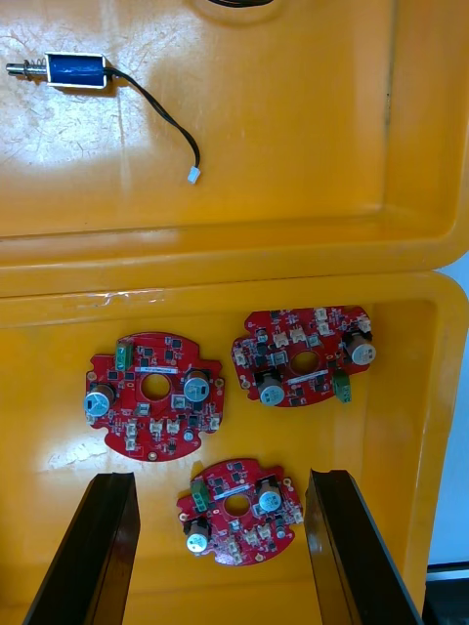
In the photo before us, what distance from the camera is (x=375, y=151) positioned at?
22.5 cm

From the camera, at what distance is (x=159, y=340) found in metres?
0.251

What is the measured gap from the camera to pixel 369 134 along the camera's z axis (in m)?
0.221

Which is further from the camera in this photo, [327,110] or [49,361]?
[49,361]

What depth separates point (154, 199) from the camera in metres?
0.227

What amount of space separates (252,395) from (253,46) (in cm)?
21.0

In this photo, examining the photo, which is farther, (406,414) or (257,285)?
(406,414)

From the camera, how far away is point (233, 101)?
213 mm

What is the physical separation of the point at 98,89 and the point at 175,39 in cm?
4.9

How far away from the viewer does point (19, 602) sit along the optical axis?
1.050 feet

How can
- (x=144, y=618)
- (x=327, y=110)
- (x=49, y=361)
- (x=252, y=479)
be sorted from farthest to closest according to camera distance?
(x=144, y=618), (x=252, y=479), (x=49, y=361), (x=327, y=110)

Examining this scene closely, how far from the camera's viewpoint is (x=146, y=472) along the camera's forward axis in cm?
28.6

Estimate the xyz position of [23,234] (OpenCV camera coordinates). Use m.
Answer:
(-0.121, -0.041, 0.230)

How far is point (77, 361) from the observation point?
255mm

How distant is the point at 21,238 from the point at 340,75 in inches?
8.08

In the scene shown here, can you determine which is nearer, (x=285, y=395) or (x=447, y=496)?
(x=285, y=395)

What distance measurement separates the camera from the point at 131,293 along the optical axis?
0.178m

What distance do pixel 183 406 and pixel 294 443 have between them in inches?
3.59

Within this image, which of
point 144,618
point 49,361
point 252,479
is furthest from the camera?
point 144,618

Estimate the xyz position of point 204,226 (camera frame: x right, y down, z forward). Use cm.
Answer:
(-1.2, -4.6, 23.1)

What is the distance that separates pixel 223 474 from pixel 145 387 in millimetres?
93

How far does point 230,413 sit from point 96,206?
0.164 meters

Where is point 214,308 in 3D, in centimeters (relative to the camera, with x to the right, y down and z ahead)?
(-0.5, 0.2, 18.2)
